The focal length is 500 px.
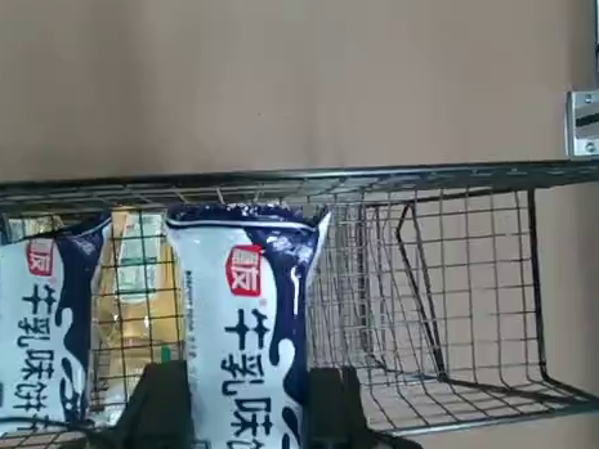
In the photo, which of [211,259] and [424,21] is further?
[424,21]

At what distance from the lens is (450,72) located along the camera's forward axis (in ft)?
1.983

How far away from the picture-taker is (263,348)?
4.79 inches

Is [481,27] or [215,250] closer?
[215,250]

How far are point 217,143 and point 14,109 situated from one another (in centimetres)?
22.6

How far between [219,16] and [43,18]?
0.641ft

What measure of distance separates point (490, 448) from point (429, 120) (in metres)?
0.413

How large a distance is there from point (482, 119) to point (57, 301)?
544mm

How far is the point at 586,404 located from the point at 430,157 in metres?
0.427

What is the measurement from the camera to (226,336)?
4.77 inches

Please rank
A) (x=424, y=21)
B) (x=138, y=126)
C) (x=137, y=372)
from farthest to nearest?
(x=424, y=21), (x=138, y=126), (x=137, y=372)

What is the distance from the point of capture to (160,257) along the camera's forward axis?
0.363 m

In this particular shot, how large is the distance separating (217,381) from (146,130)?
0.487 meters

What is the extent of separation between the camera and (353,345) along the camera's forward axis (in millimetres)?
597

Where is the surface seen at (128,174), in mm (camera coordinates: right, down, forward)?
(-194, -57, 559)

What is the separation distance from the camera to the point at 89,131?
55.3 cm

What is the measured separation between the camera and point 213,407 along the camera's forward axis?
12.2 centimetres

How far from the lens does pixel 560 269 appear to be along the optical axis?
24.57 inches

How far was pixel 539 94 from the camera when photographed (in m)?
0.618

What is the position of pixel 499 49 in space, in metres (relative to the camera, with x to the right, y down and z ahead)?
(0.242, -0.213, 0.611)

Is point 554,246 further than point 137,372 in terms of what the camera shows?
Yes

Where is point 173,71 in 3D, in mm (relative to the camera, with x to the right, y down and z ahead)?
(-144, -174, 564)

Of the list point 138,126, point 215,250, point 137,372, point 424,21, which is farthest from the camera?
point 424,21
